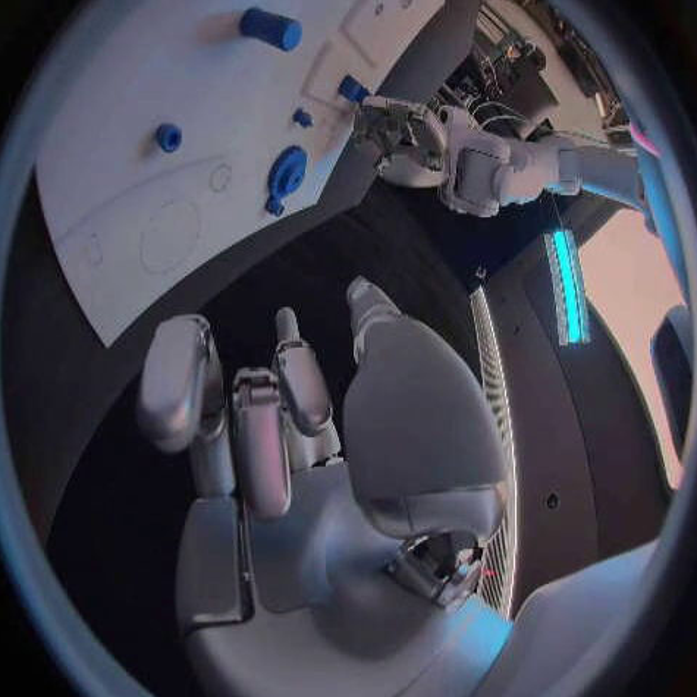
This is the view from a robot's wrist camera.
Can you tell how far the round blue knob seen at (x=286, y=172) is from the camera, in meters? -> 0.196 meters.
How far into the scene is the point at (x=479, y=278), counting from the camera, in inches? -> 92.6 inches.
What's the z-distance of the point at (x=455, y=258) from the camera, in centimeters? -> 231.5 centimeters.
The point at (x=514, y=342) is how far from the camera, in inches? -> 64.9 inches.
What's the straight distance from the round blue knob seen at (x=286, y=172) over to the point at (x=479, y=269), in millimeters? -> 2910 millimeters.
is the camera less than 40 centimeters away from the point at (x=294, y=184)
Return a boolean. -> True
